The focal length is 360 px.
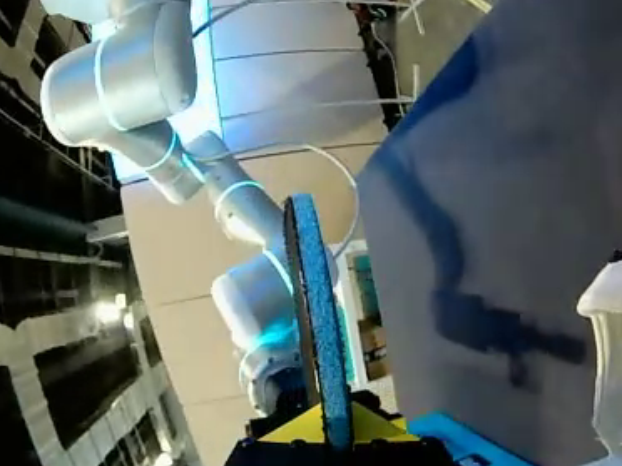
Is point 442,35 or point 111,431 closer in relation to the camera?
point 442,35

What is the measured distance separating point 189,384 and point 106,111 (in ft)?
7.516

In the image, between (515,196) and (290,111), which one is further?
(290,111)

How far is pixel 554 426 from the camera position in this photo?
1.096 feet

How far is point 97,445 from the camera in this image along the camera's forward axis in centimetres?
518.8

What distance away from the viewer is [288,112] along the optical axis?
224.8cm

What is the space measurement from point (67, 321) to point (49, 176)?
292.6 centimetres

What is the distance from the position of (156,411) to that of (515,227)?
8.985 meters

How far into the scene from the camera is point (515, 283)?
0.417m

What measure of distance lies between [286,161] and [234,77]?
0.726 m

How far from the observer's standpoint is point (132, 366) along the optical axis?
7.341 meters

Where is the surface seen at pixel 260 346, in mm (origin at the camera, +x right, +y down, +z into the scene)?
(-71, 153, 461)

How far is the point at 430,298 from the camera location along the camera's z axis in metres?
0.684

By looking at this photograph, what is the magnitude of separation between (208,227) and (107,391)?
22.010ft

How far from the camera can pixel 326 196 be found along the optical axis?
7.387 feet

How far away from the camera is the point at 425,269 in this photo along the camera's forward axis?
694 millimetres

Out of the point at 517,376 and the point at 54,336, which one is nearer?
the point at 517,376

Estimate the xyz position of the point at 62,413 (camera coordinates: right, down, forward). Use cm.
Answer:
(-465.2, 307.6, 463.9)

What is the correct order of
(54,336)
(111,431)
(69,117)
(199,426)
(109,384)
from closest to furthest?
(69,117) < (199,426) < (54,336) < (111,431) < (109,384)

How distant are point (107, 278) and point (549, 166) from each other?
8741mm

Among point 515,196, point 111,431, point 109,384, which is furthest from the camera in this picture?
point 109,384

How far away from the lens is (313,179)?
7.353ft

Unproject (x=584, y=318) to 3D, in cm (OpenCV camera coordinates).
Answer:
(30.0, 8.7, 29.6)
